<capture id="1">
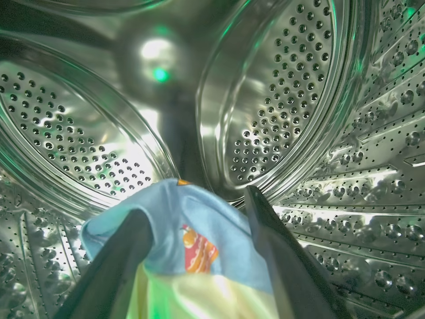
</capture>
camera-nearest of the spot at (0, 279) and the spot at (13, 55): spot at (0, 279)
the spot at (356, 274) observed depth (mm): 216
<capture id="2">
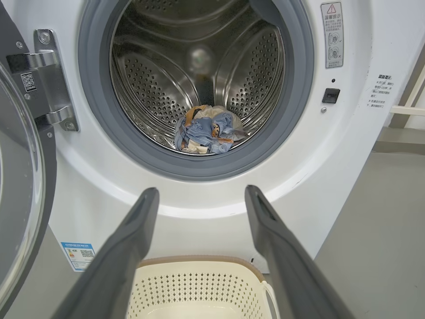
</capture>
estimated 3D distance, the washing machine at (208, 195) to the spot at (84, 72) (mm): 268
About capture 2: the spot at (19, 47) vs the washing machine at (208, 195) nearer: spot at (19, 47)
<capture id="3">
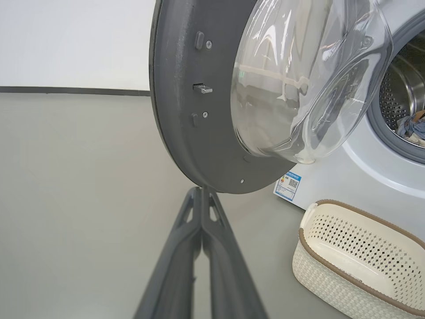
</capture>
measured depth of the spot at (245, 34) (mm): 223
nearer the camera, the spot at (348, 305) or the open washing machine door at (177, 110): open washing machine door at (177, 110)
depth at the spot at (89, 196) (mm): 722
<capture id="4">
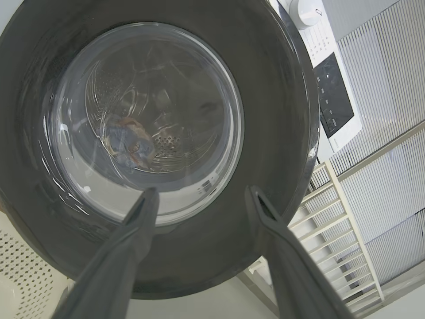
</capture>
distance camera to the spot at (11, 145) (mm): 311
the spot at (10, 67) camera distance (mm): 284
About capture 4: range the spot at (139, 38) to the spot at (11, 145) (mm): 255
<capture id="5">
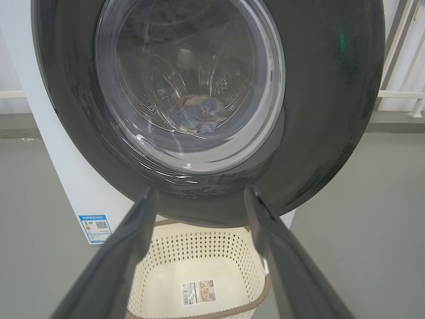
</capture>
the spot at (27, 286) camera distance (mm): 494
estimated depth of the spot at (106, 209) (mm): 510
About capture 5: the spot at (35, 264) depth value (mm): 539
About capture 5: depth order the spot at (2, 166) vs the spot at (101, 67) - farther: spot at (2, 166)
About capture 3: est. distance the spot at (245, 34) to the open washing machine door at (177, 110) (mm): 107
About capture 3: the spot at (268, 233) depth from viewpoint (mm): 650
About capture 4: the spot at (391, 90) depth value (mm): 1203
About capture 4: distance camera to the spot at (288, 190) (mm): 254
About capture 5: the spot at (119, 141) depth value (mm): 397
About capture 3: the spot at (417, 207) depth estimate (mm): 488
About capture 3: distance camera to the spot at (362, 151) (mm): 530
